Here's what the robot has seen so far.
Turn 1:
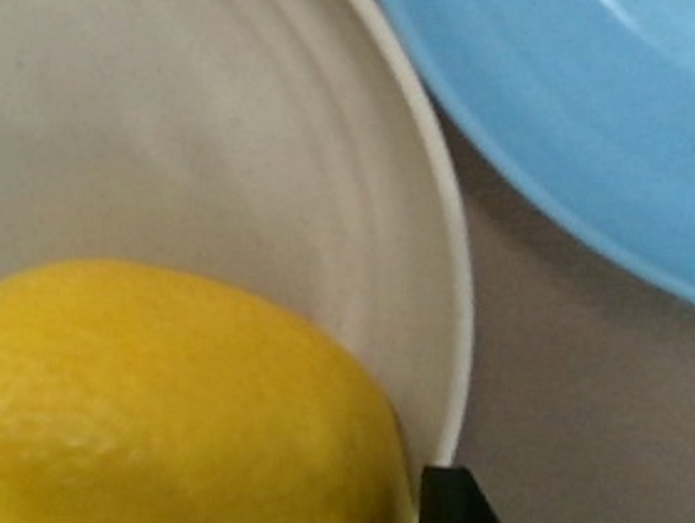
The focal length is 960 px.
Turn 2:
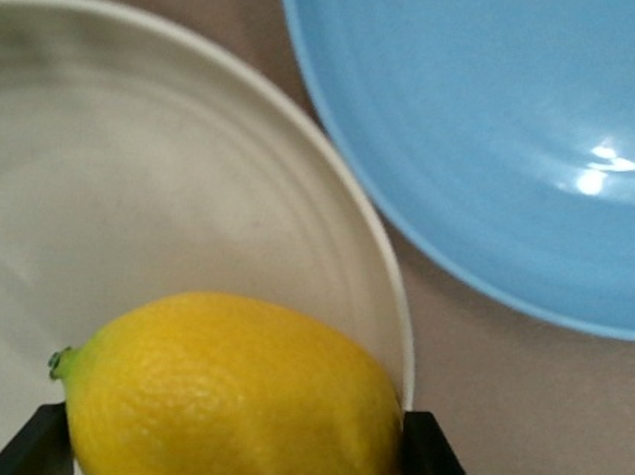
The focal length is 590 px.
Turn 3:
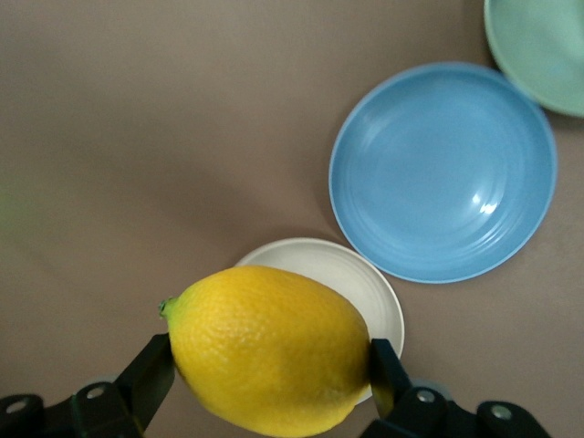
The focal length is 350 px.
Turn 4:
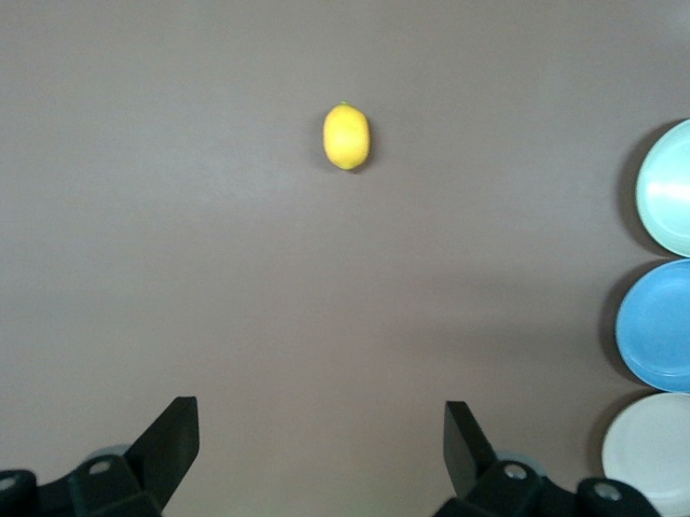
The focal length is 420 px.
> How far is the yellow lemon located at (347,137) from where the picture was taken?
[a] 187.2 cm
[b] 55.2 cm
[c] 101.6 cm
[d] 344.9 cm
b
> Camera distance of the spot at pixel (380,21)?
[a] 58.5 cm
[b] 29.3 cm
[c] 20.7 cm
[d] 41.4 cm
a
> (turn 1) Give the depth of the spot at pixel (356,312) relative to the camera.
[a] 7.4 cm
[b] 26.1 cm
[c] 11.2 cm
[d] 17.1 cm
d
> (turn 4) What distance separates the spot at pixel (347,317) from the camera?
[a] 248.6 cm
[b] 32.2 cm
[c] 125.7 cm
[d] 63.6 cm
d
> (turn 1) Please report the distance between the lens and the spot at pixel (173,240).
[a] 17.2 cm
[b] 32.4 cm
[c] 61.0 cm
a
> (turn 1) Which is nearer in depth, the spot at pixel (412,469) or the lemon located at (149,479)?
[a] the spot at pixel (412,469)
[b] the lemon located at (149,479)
b
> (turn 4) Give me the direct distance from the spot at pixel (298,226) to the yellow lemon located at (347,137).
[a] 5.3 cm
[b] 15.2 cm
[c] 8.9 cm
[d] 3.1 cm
b
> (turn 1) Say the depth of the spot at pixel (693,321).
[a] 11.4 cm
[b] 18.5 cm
b
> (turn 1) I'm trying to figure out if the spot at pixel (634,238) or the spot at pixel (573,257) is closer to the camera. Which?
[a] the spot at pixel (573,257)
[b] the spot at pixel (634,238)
b
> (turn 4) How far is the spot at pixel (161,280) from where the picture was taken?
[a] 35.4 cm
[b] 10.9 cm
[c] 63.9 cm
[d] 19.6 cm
c
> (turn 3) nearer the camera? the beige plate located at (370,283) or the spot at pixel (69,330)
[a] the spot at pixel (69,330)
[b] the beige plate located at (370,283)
b
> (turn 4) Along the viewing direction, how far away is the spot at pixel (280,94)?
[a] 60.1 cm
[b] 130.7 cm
a
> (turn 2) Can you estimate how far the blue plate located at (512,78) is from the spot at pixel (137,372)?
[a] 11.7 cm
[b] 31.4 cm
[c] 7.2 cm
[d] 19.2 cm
a
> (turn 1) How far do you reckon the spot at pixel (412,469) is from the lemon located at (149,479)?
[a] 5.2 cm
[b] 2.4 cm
a
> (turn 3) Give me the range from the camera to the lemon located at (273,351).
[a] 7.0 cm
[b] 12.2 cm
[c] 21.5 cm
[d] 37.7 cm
b
